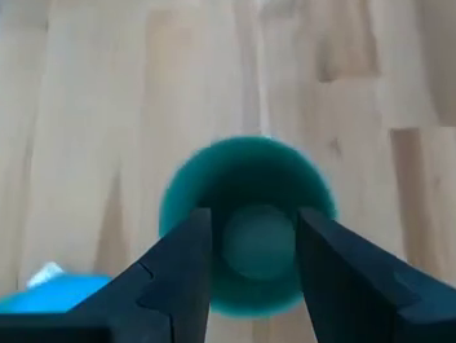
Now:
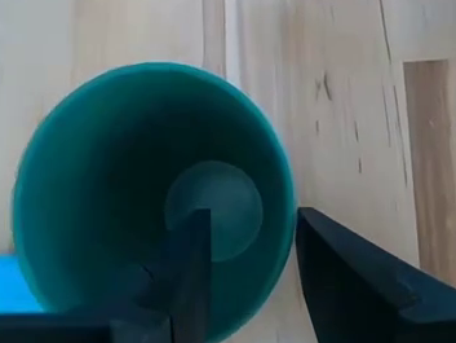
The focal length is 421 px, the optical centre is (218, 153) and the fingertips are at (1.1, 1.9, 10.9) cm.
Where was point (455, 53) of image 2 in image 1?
[424, 123]
